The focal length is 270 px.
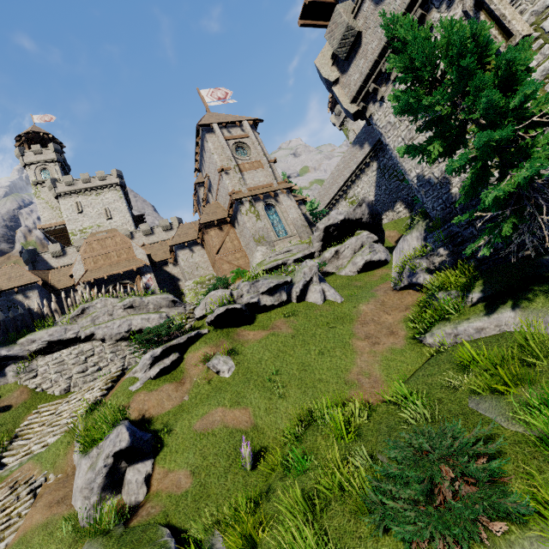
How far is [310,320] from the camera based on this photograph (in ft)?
45.2

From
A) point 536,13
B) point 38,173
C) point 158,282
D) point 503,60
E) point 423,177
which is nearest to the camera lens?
point 503,60

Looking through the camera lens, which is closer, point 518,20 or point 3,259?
point 518,20

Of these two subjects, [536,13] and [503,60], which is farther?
[536,13]

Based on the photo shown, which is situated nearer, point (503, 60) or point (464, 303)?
point (503, 60)

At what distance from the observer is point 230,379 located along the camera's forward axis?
1073cm

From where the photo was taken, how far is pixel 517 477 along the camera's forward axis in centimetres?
393

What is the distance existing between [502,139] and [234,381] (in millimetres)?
10849

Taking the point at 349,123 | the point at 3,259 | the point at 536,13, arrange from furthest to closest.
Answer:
the point at 3,259 → the point at 349,123 → the point at 536,13

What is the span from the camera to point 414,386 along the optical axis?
797 cm

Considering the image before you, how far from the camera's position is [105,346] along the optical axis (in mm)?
16672

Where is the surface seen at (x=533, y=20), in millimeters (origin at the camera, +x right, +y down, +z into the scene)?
(7950, -7818, 8438)

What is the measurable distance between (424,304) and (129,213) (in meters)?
51.5

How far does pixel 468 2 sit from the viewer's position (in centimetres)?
949

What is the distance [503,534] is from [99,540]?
7.76 metres

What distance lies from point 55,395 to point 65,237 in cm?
4338

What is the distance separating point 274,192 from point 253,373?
20710 mm

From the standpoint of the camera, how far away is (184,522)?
6359mm

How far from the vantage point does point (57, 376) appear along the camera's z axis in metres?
15.1

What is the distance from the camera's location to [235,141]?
92.8 feet

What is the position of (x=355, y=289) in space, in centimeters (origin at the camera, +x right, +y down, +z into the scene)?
(501, 93, 1695)

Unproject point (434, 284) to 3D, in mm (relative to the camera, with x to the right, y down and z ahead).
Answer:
(6702, 413, 11500)

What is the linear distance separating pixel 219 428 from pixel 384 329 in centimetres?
774
